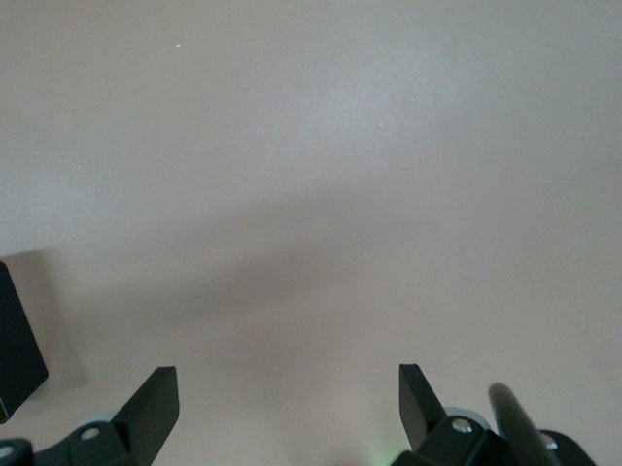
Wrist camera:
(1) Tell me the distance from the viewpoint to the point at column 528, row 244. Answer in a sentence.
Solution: The range from the camera to the point at column 528, row 244 is 591 mm.
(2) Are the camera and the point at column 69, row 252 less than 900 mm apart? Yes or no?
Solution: Yes
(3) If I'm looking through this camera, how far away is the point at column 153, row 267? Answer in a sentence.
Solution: In camera coordinates, the point at column 153, row 267 has a depth of 612 mm.
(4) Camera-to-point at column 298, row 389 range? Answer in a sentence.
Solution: The range from the camera to the point at column 298, row 389 is 657 mm.
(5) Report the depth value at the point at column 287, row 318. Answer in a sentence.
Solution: Relative to the camera, the point at column 287, row 318 sits at a depth of 627 mm.
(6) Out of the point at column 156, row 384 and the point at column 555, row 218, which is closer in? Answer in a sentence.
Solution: Looking at the point at column 156, row 384 and the point at column 555, row 218, what sits nearer the lens is the point at column 156, row 384.
